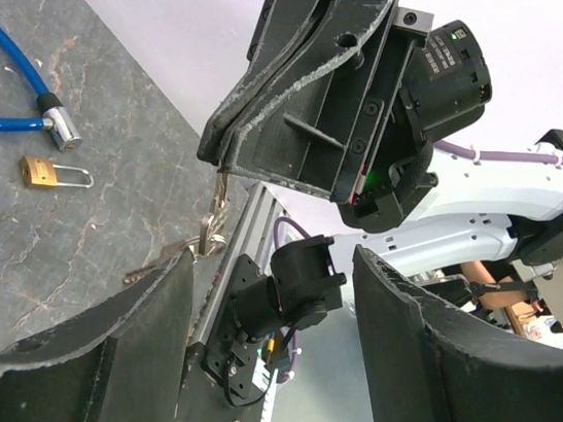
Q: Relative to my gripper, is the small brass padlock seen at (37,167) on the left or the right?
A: Left.
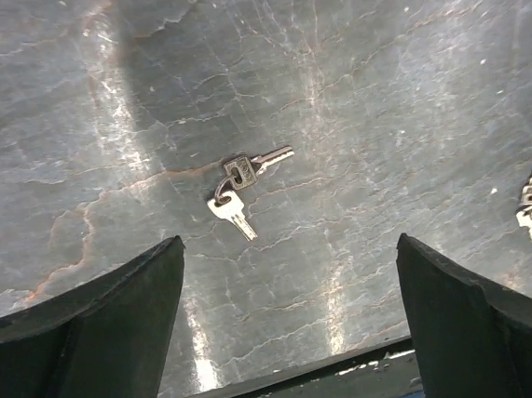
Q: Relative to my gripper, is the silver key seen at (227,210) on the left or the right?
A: Left.
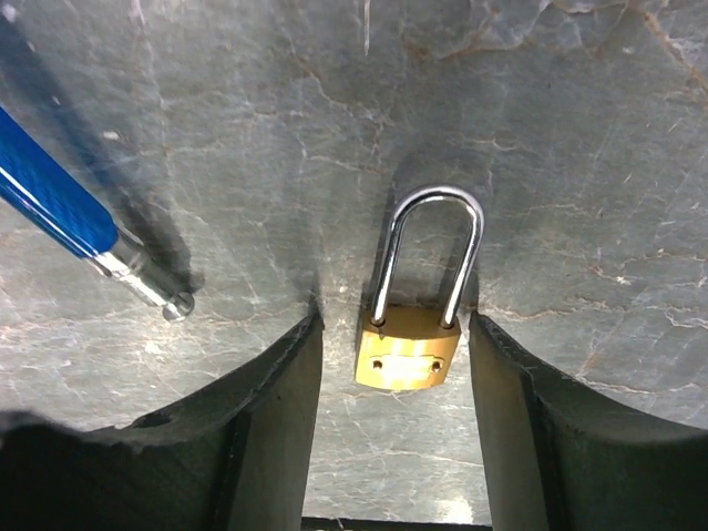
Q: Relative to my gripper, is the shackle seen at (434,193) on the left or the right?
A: Right.
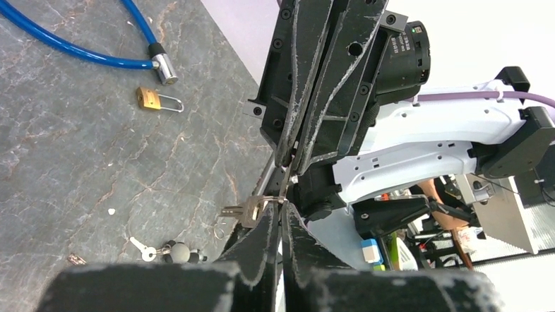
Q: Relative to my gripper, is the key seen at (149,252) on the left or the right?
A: Left.
